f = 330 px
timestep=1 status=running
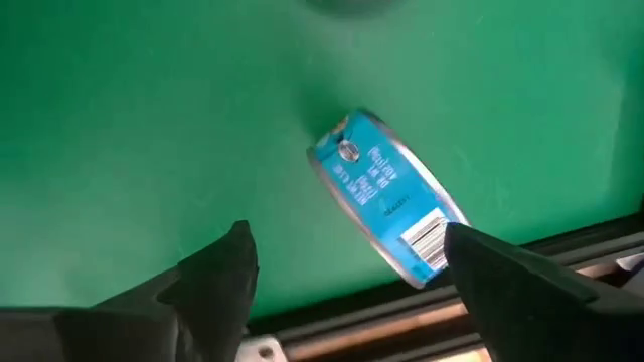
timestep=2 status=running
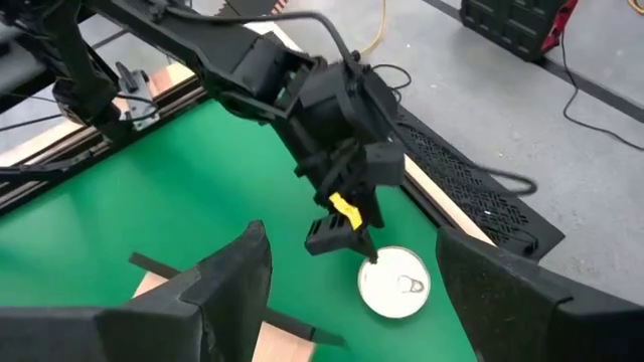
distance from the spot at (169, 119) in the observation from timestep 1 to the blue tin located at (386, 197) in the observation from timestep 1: 120 mm
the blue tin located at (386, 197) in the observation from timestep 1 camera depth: 123 mm
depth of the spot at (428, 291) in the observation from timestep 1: 216 mm
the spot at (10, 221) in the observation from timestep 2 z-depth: 607 mm
